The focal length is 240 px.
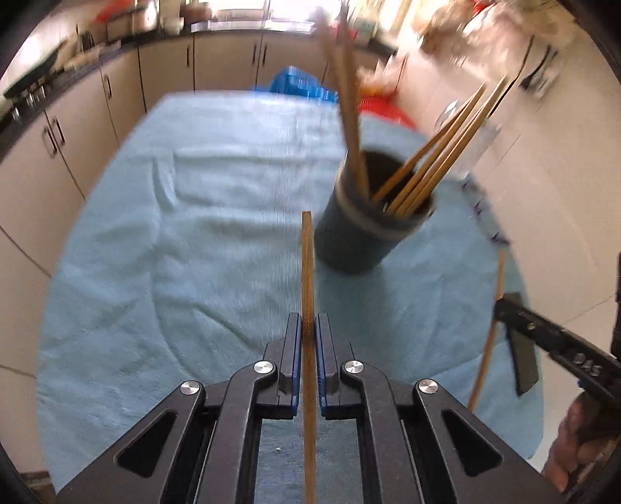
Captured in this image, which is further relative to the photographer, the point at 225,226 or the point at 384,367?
the point at 225,226

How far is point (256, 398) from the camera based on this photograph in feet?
0.210

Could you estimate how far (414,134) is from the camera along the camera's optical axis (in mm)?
460

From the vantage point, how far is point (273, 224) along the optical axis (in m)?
0.245

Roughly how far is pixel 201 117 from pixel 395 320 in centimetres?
41.6

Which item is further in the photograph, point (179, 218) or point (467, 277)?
point (467, 277)

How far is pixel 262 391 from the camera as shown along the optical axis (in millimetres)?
69

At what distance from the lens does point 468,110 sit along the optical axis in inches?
5.47

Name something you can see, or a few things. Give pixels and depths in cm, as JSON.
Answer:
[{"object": "chopstick", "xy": [307, 271], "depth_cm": 13.8}]

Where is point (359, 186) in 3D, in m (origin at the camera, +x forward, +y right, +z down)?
(0.165, 0.037, -0.052)

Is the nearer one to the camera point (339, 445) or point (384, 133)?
point (339, 445)

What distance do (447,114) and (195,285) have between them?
1.642 ft

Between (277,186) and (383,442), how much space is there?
0.888ft

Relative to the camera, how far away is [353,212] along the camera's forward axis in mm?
167

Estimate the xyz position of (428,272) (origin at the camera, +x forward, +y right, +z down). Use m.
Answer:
(0.262, 0.144, 0.017)

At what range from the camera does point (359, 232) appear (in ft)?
0.582

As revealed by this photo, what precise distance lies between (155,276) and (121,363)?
8.8 cm

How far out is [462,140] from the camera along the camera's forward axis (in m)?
0.143
